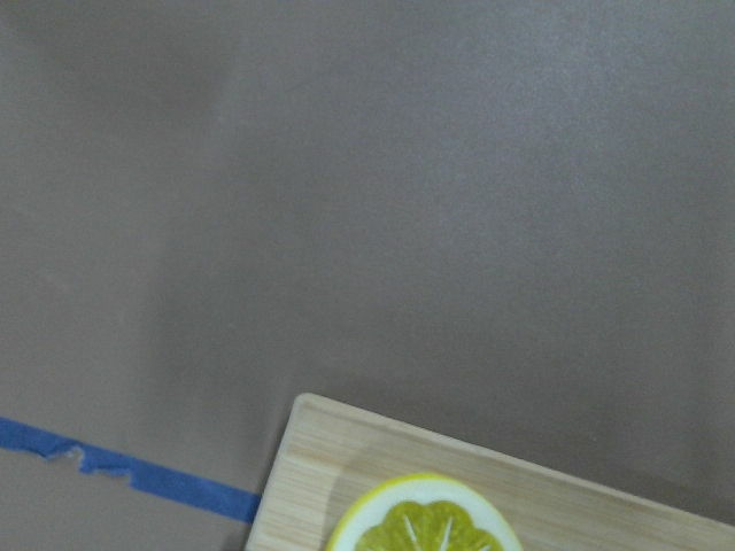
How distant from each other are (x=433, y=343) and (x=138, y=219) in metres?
0.129

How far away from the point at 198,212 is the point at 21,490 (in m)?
0.122

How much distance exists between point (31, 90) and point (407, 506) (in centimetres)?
22.8

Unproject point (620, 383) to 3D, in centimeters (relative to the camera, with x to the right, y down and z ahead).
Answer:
(9.6, 4.2, 20.3)

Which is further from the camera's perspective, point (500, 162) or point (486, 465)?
point (500, 162)

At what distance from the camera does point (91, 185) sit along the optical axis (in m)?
0.220

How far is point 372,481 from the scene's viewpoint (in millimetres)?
193

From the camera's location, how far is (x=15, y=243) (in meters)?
0.215

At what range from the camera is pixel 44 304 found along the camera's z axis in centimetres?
21.0

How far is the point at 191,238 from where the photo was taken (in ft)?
0.706

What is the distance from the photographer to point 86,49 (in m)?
0.233

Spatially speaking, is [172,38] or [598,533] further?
[172,38]

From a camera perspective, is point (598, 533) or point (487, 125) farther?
point (487, 125)

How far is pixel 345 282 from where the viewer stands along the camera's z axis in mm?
211

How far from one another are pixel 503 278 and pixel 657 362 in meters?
0.067

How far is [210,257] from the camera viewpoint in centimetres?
21.4

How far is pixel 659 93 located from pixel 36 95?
0.883ft

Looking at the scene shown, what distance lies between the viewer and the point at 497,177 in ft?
0.724

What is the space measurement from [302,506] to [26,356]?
12.1 centimetres

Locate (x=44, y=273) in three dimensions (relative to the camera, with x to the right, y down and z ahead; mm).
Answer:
(-130, 0, 212)

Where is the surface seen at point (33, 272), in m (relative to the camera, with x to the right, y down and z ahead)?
(-0.134, 0.000, 0.212)
